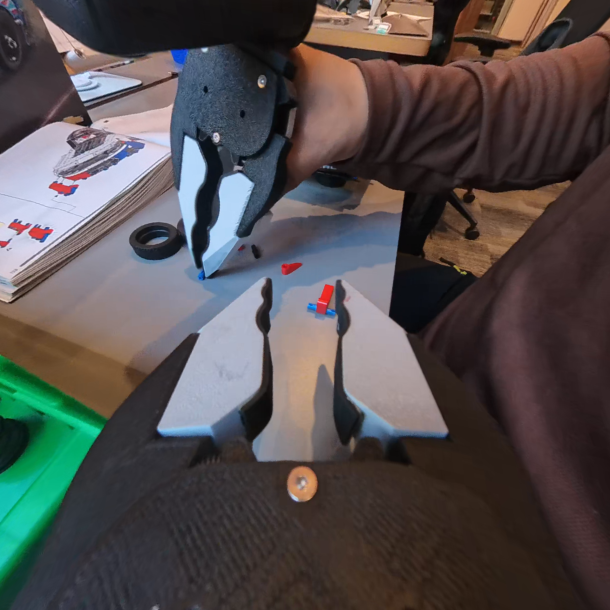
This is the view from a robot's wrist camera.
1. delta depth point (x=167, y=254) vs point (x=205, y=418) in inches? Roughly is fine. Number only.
7
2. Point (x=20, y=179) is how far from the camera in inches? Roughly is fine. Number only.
11
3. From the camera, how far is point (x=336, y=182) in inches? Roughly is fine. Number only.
13
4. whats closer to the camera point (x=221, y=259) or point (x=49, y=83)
point (x=221, y=259)
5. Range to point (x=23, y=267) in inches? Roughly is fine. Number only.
8
